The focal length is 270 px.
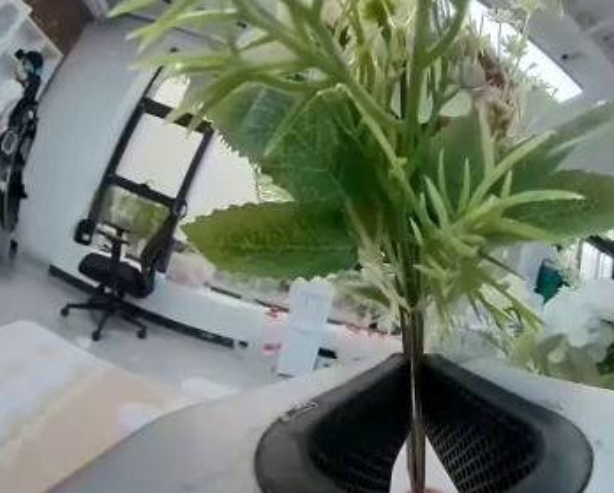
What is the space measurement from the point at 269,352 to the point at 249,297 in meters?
0.680

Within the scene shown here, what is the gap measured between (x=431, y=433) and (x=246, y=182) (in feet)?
9.424

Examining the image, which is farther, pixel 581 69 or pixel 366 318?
pixel 366 318

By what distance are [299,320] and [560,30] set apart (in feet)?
8.947

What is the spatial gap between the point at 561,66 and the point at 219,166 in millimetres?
3029

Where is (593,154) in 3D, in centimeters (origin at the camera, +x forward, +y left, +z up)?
(149.0, -270.2, 90.5)

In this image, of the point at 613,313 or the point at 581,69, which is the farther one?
the point at 581,69

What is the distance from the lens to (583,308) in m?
0.126

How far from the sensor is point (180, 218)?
8.784 feet

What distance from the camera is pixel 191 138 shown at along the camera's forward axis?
2.807 m

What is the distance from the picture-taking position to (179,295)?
2.370m

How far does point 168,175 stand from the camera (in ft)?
9.123

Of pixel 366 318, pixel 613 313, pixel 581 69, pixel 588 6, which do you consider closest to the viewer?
pixel 613 313

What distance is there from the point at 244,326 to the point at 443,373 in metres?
2.364

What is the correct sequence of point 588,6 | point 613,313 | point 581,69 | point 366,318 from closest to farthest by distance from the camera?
point 613,313, point 588,6, point 581,69, point 366,318

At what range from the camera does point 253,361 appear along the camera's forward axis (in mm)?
2206

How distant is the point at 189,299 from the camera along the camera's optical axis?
2377mm

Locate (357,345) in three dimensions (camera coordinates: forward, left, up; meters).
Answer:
(2.359, -0.416, -0.906)

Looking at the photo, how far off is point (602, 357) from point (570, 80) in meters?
1.867

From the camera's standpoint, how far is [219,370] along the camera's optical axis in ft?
6.569

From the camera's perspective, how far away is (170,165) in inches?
109.65

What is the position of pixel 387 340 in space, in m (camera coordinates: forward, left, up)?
(2.403, -0.715, -0.906)
